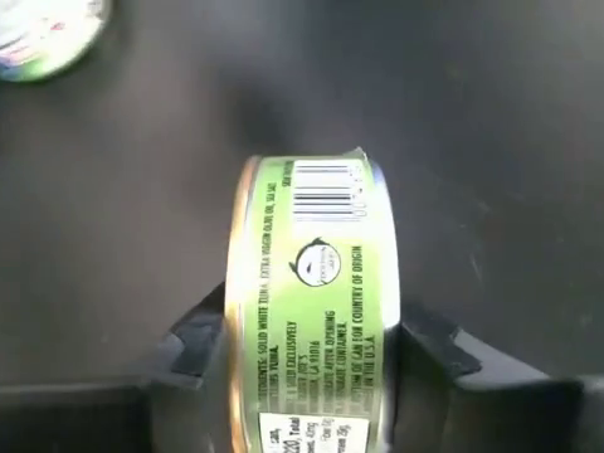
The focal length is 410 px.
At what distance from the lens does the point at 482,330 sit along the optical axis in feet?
0.550

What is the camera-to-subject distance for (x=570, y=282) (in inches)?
6.56

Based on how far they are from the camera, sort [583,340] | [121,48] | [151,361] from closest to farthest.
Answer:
[151,361], [583,340], [121,48]

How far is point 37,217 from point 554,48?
265mm

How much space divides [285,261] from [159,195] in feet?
0.452

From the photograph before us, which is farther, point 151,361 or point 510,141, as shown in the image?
point 510,141

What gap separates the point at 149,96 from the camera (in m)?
0.214

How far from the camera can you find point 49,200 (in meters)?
0.211

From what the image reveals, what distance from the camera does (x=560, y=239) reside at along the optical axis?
6.69 inches

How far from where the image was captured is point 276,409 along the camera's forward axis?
0.267 ft

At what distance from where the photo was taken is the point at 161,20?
0.729ft

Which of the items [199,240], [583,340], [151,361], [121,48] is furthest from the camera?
[121,48]

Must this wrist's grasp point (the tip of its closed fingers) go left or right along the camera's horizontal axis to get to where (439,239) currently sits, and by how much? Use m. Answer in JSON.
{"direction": "right", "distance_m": 0.056}

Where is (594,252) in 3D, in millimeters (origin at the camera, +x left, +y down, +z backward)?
(-114, 10, -168)

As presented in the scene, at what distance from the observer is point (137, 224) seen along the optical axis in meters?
0.200

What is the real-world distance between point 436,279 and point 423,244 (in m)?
0.015

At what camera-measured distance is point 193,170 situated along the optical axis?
201mm

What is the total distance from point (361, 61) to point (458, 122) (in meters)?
0.054

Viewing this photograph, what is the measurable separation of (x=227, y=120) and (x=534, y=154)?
139 millimetres

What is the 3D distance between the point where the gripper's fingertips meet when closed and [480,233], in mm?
98

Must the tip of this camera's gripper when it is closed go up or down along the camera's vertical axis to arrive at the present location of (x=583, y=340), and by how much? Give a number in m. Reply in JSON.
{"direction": "down", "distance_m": 0.025}

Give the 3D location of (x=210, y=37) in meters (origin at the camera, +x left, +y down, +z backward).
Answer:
(0.049, -0.102, -0.215)

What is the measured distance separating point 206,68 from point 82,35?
0.251 ft

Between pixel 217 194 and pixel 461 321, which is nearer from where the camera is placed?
pixel 461 321

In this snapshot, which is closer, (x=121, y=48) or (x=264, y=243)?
(x=264, y=243)

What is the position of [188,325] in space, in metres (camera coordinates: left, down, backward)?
(0.021, 0.019, -0.075)

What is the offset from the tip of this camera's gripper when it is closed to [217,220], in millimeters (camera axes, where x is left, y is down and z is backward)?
(43, -21, -84)
